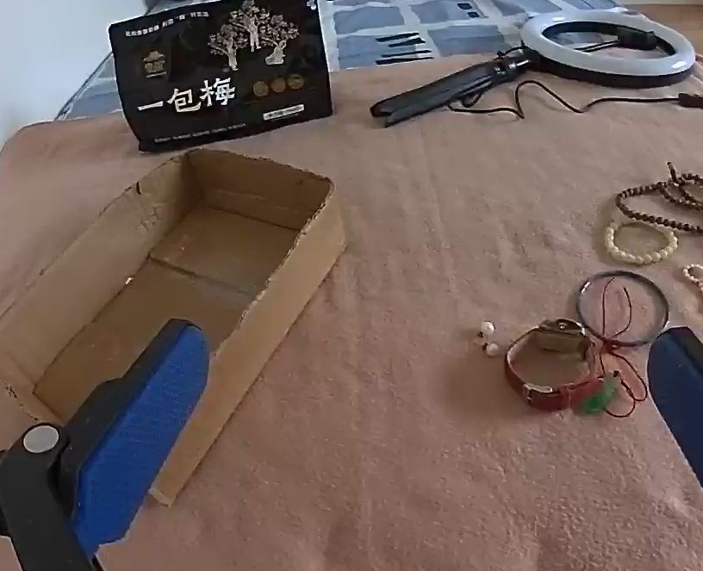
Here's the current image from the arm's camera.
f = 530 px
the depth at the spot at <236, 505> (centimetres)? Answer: 29.5
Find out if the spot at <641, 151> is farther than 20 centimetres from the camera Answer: Yes
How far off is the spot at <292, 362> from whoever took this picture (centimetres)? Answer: 36.0
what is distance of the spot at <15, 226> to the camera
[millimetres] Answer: 506
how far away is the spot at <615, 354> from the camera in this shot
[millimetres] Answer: 321
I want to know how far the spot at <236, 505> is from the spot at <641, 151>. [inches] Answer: 18.6
